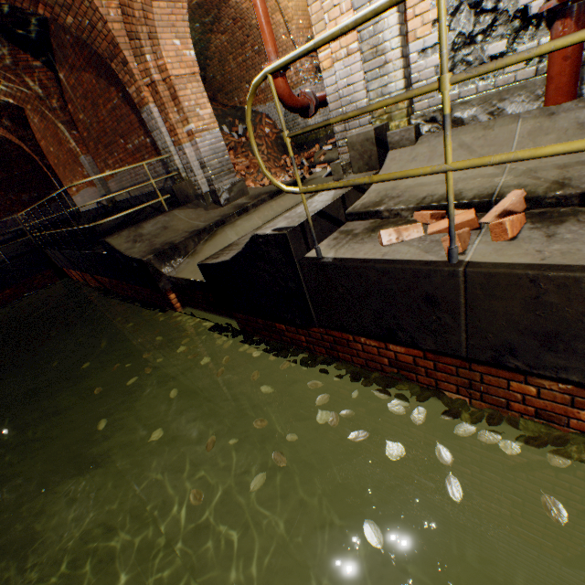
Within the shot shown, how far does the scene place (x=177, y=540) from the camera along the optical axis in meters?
5.69

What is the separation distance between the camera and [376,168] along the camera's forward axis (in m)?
3.40

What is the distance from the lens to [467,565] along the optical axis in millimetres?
3658

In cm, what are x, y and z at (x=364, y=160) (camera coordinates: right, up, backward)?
(84, 155, -343)

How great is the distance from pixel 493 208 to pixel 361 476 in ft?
13.1

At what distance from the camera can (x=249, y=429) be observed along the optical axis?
641 cm

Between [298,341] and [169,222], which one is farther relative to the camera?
[169,222]

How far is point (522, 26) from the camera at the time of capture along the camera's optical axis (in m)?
2.55

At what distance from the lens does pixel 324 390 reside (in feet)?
11.7

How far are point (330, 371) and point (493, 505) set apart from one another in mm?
1925

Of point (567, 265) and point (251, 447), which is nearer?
point (567, 265)

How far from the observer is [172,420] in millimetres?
8062

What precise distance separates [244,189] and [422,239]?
5543 millimetres

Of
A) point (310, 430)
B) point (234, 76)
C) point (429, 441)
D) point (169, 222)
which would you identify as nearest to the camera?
point (429, 441)

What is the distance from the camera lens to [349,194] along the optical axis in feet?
9.78

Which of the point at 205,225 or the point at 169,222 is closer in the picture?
the point at 205,225

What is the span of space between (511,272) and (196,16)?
11.2 metres

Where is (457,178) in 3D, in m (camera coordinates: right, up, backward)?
(1.49, 1.03, -2.64)

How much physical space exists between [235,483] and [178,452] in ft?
6.73

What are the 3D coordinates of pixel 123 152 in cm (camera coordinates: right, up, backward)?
(-458, 381, -795)

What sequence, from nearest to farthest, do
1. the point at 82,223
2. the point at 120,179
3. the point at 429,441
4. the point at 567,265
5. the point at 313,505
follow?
1. the point at 567,265
2. the point at 429,441
3. the point at 313,505
4. the point at 120,179
5. the point at 82,223

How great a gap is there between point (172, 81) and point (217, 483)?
8079 millimetres

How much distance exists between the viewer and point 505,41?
8.72 feet
